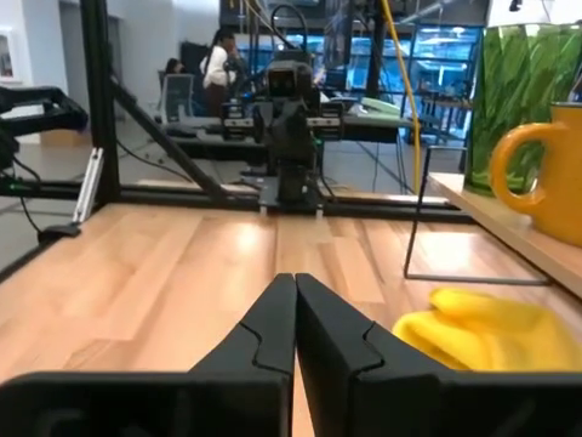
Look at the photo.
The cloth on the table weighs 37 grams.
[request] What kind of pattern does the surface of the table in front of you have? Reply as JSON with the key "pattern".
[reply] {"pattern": "wood grain in joined strips"}
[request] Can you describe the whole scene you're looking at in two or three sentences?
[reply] I'm looking across a light wooden tabletop with a crumpled yellow cloth on it, and a raised wooden shelf on the right holds an orange-yellow mug and a green glass container. Black robotic equipment and a dark frame stand at the far side of the table. Behind them is an office-like room with desks, people and large windows.
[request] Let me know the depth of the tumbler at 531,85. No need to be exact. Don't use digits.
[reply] Thirty-seven centimetres
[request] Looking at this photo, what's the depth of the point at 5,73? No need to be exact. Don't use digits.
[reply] Four hundred fifty-nine centimetres
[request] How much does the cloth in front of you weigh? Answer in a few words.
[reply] 37 grams
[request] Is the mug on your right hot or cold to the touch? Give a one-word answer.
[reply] Unknown
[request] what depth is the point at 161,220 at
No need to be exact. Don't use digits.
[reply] Sixty-eight centimetres
